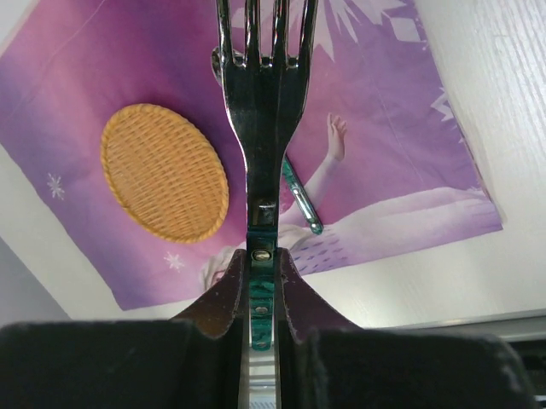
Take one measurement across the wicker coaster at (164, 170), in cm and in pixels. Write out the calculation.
Physical size ≈ 17.5 cm
Edge pixels: (110, 119), (218, 227)
Size in the image = sqrt((218 - 110)^2 + (227 - 119)^2) = 153 px
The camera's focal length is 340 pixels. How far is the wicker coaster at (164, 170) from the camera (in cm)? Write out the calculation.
Depth = focal length * physical size / size in the image = 340 * 17.5 / 153 = 38.9 cm
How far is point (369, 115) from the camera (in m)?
0.29
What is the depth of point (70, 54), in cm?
38.0
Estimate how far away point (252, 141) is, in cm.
11.2
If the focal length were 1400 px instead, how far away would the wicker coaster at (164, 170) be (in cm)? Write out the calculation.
Depth = focal length * physical size / size in the image = 1400 * 17.5 / 153 = 160.1 cm
